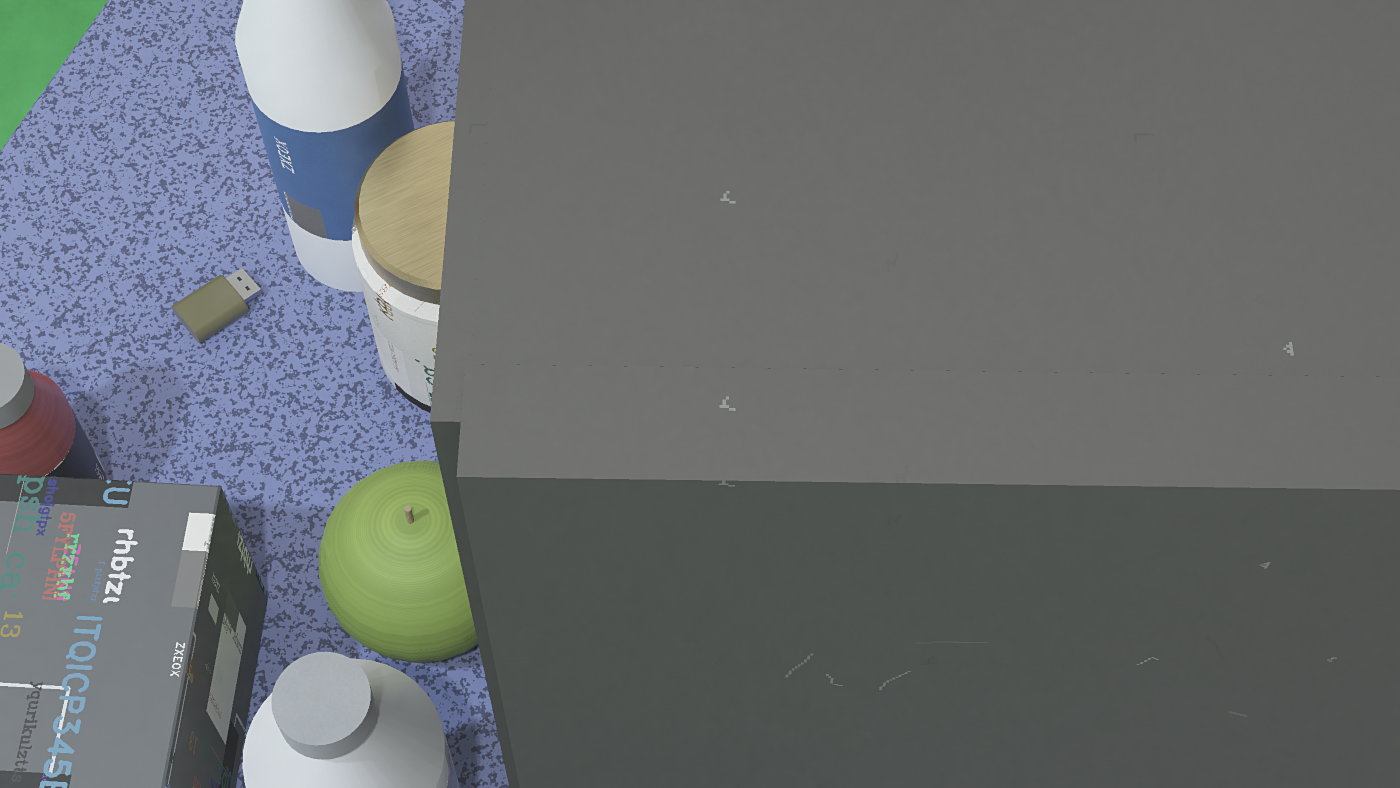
**Depth reading at the plug located at (216, 304)?**
87.3 cm

**In this image, is the bottle located at (346, 730) over 40 cm away from the camera? (Y/N)**
Y

**Please tell me the depth of the spot at (127, 279) as seen from the camera.**
89.0 cm

**The spot at (1107, 107) closer than the spot at (171, 771)? (Y/N)**
Y

